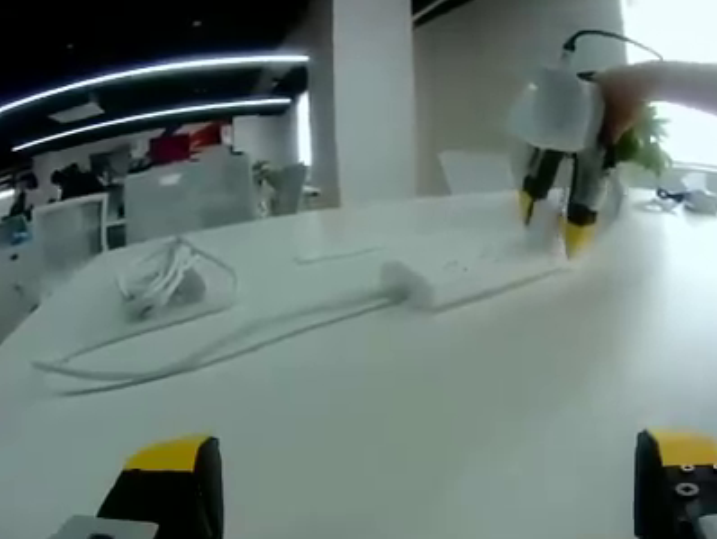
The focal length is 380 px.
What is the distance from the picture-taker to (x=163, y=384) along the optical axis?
0.20 meters

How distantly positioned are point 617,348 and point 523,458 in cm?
11.9

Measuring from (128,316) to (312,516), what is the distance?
266 mm

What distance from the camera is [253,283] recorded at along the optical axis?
36.3 cm

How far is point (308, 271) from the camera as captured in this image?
1.280 feet

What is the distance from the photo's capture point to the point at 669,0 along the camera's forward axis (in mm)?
1204

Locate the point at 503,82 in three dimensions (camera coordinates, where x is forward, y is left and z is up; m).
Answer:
(2.460, -1.048, 1.411)

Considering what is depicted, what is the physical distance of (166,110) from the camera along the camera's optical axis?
3.96m

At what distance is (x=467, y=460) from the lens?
0.14m

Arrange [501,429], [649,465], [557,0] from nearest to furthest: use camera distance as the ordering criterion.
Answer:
1. [649,465]
2. [501,429]
3. [557,0]

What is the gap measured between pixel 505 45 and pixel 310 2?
164.5 cm

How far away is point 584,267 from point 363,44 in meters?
2.69

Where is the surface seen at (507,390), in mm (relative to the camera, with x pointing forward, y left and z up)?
(182, -76, -64)

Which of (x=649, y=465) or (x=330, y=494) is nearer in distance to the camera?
(x=649, y=465)

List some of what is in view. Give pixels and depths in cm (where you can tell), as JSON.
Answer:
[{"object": "coiled white cable", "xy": [161, 280]}, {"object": "power strip", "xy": [469, 280], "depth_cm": 31.9}, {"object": "desk", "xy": [420, 406], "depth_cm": 17.9}]

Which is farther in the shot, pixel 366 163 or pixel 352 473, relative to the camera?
pixel 366 163

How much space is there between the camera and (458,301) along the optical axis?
295mm

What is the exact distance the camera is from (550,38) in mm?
2009
